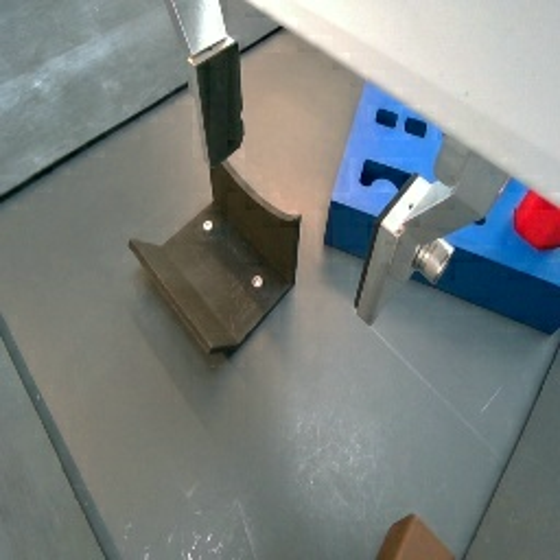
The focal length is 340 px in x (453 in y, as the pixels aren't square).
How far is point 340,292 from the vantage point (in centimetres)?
34.1

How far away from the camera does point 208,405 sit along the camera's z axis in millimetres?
288

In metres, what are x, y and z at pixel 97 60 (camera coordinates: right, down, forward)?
(-0.223, -0.208, 0.427)

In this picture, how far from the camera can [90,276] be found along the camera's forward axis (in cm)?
34.4

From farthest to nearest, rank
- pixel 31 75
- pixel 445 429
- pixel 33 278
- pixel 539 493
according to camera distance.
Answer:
pixel 31 75 > pixel 33 278 > pixel 445 429 > pixel 539 493

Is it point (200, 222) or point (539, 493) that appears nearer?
point (539, 493)

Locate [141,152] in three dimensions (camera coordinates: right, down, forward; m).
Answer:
(-0.166, -0.120, 0.426)

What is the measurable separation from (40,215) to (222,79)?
33.4cm

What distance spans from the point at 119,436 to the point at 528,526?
0.302 meters

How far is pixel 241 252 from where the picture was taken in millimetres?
350

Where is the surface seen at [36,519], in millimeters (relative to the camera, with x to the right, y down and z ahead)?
(-157, 119, 223)

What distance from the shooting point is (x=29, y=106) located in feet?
1.291

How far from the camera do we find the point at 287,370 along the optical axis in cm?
30.3

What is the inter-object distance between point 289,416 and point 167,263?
15.9cm

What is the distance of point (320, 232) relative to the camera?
374mm

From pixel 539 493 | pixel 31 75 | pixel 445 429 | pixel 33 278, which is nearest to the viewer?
pixel 539 493

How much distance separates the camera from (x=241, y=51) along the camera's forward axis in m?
0.531

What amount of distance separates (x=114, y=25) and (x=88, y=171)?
15.3 centimetres

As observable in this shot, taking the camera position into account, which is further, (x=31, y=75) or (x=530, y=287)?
(x=31, y=75)

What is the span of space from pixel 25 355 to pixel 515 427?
1.411ft

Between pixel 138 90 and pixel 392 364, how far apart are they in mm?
405

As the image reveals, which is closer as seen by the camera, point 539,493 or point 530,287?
point 539,493

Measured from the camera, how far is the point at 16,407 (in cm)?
26.7
